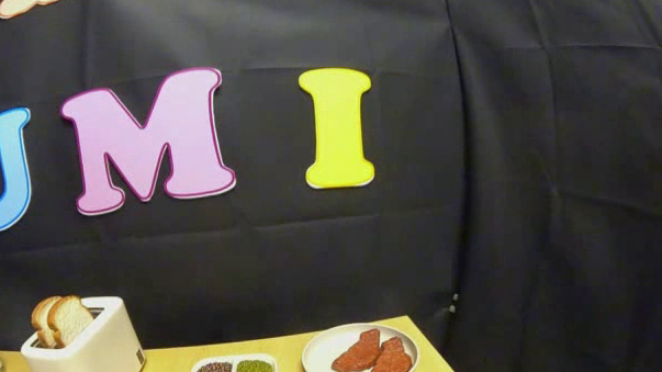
closest between the white toaster at (85,365) and the spot at pixel (22,362): The white toaster at (85,365)
sensor-to-spot at pixel (73,79) distance: 59 cm
the round plate at (360,359) depth from viewpoint: 50 cm
range to the spot at pixel (400,29): 84 cm
camera-to-spot at pixel (464,320) distance: 86 cm
sensor-to-spot at pixel (490,247) distance: 82 cm
camera depth of the spot at pixel (266,311): 74 cm
